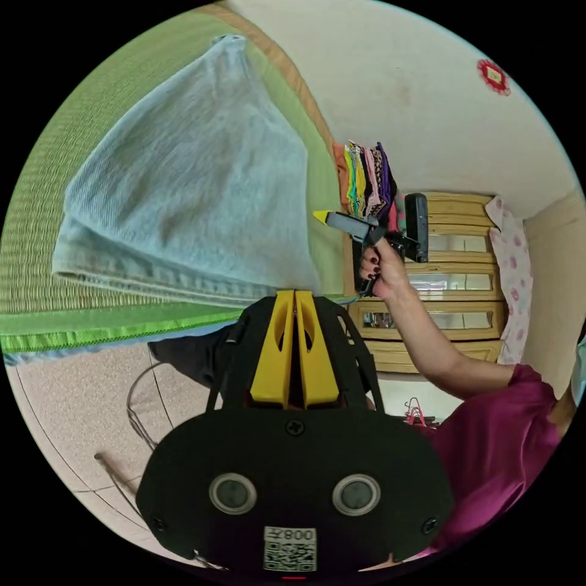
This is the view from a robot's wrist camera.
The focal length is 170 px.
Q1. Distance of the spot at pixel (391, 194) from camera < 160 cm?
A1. yes

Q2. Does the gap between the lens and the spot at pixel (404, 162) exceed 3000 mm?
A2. no

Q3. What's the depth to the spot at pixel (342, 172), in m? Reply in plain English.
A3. The depth of the spot at pixel (342, 172) is 1.123 m.

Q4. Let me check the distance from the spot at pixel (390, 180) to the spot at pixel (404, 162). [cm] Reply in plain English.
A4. The distance separating the spot at pixel (390, 180) and the spot at pixel (404, 162) is roughly 88.7 cm.

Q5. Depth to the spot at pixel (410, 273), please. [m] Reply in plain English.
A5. From the lens, the spot at pixel (410, 273) is about 2.156 m away.

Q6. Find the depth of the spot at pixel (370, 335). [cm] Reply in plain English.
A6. The distance between the lens and the spot at pixel (370, 335) is 224.9 cm.

